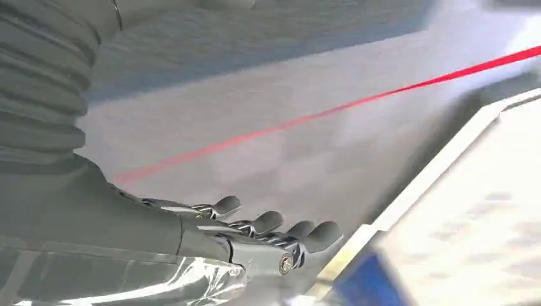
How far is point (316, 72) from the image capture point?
5.366 ft

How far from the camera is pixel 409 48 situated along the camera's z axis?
176.5 cm

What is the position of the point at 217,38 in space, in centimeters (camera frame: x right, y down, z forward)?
(-23.9, -52.6, 124.1)

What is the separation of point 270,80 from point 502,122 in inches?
88.48

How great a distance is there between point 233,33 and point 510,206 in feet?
8.927

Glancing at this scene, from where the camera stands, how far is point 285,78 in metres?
1.582

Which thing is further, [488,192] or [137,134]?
[488,192]

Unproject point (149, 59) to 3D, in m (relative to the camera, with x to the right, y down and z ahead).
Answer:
(-0.525, -0.414, 1.188)

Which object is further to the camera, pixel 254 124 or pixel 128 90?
pixel 254 124

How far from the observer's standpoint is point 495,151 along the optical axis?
247.0 centimetres

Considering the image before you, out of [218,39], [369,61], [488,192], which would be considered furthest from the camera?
[488,192]

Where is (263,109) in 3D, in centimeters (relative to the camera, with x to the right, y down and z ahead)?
(-4.4, -28.2, 170.5)

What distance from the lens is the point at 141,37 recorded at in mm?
1108

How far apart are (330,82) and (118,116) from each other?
1224 mm

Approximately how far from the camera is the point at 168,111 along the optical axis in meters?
1.422

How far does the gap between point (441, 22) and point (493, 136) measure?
1.424 metres

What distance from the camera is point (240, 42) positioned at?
129.9 centimetres

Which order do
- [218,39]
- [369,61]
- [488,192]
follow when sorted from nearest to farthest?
[218,39]
[369,61]
[488,192]

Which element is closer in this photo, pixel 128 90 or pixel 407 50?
pixel 128 90

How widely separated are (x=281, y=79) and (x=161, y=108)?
0.670 meters

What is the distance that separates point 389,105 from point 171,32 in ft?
5.746

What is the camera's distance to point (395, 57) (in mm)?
1780

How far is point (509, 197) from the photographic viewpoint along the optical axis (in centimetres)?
237.8
